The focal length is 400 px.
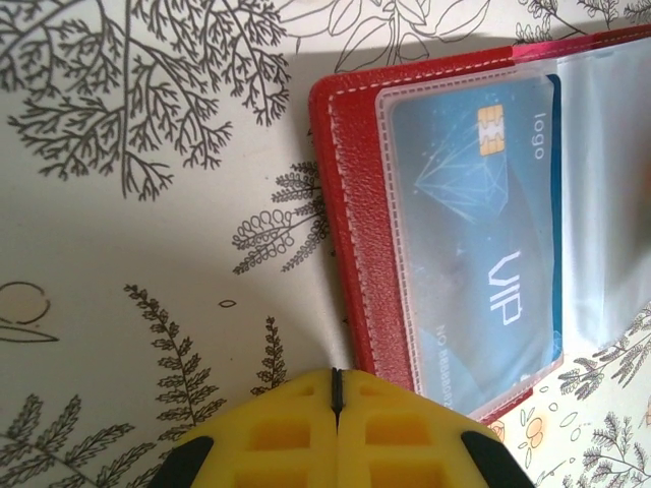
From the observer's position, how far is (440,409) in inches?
2.76

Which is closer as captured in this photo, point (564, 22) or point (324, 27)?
point (324, 27)

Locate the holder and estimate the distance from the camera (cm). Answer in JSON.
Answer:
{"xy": [346, 203], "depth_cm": 8.1}

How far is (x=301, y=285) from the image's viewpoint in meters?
0.087

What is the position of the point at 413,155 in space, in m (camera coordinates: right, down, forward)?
(0.018, -0.019, 0.085)

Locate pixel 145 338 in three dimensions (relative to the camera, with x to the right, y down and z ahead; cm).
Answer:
(-3.4, 1.7, 7.3)

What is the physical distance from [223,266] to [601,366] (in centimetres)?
16.5

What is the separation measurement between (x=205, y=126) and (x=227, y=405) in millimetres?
57

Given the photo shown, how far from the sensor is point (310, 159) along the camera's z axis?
0.084m

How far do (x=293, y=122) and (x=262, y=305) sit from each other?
38mm

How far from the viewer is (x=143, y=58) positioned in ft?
0.215

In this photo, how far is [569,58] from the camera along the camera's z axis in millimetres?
105

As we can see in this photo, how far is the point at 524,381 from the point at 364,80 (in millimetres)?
101

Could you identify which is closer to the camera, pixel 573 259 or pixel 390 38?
pixel 390 38

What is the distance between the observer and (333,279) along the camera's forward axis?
0.299ft

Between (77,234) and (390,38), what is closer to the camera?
(77,234)

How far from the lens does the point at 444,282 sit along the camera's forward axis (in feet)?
0.317

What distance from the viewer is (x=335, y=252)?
0.090 metres
